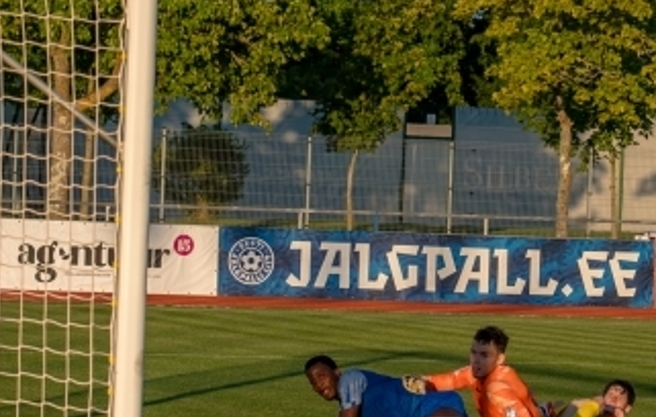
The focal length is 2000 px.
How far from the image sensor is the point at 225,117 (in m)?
53.5

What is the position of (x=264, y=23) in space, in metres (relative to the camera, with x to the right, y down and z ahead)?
(-1.45, -4.25, 46.07)

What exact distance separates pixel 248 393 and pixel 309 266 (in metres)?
15.7

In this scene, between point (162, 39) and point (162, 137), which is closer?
point (162, 137)

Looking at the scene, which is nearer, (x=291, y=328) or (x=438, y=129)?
(x=291, y=328)

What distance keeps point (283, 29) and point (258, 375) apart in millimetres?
26871

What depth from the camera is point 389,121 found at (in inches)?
2239

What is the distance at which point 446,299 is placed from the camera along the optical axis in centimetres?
3401

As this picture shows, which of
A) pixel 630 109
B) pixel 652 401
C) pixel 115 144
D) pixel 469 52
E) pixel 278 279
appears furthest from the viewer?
pixel 469 52

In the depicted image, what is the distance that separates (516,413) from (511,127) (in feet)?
170

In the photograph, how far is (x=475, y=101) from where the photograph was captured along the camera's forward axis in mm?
79523

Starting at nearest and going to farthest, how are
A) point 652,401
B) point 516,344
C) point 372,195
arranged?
1. point 652,401
2. point 516,344
3. point 372,195

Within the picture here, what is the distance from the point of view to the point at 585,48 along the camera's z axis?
56.1 m

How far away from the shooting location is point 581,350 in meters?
24.5

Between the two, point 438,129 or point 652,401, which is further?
point 438,129

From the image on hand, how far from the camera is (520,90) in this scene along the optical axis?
55.5 meters

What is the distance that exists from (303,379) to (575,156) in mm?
34302

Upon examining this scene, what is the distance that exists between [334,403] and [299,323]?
1157cm

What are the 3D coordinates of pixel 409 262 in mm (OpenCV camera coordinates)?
(1394, 924, 34021)

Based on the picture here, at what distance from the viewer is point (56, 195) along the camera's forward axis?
18110 mm

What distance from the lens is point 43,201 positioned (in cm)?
1545

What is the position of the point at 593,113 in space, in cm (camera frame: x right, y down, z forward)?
(749, -268, 5614)

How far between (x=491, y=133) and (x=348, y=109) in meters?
6.95
